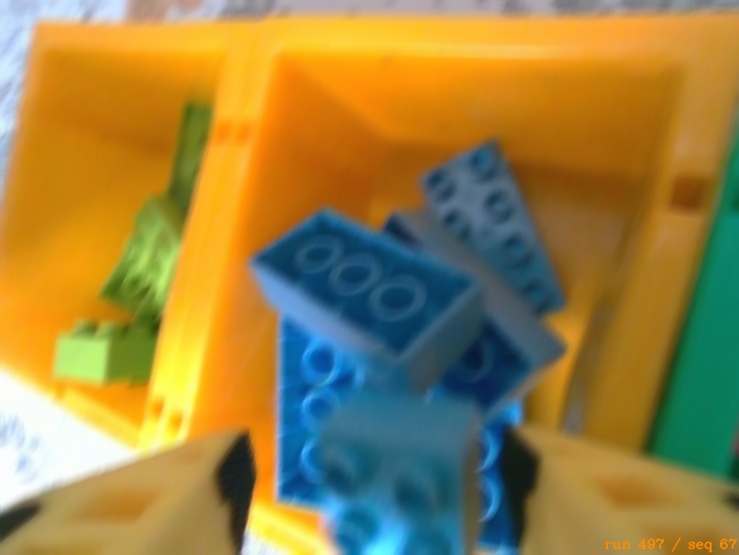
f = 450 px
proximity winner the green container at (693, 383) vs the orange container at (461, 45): The green container
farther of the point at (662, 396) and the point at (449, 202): The point at (449, 202)
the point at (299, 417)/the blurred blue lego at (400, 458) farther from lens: The point at (299, 417)
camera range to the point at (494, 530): 14 centimetres
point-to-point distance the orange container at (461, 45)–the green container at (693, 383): 9 centimetres
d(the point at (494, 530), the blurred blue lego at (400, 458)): 8 centimetres
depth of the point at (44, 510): 6 centimetres
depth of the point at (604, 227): 16 centimetres
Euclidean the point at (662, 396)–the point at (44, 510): 10 centimetres
